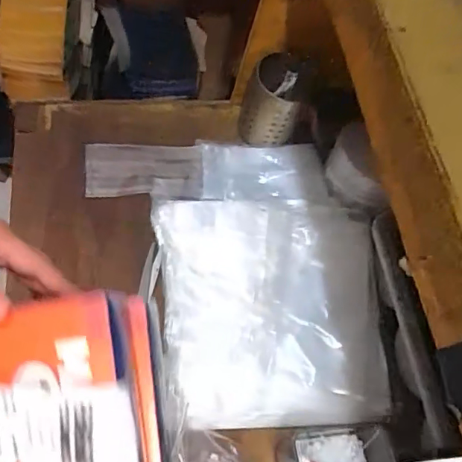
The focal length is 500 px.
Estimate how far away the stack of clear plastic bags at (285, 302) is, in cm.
66.4
